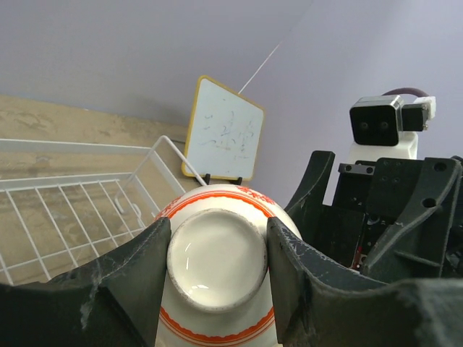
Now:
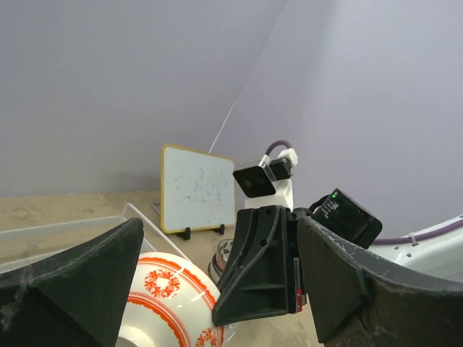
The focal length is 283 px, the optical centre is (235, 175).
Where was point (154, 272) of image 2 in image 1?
moved
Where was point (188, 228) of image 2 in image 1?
[208, 175]
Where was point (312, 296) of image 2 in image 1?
on the gripper
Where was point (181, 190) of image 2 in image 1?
[208, 132]
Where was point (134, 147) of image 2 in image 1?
[163, 71]
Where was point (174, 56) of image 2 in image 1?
out of view
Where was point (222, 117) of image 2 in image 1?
[260, 59]
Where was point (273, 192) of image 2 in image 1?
moved
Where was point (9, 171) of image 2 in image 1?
[19, 65]
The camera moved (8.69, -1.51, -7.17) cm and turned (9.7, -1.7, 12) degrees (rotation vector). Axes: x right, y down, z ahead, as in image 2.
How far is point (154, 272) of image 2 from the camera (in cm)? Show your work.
In image 1: it moved, so can't triangulate
Depth ≈ 21.5 cm
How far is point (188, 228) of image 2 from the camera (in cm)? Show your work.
In image 1: (208, 175)
Lens distortion: small
With the camera's turn undone = (208, 175) rotated by (-9.7, 1.7, -12) degrees = (222, 228)
Parallax in x = 222 - 188 = 34 px
Pixels from centre = 222 - 235 = -13 px
Depth = (focal length * move right - pixels from centre * move ahead) / parallax = (283 * 8.69 - (-13) * (-7.17)) / 34 = (2459.27 - 93.21) / 34 = 2366.06 / 34 = 69.6 cm
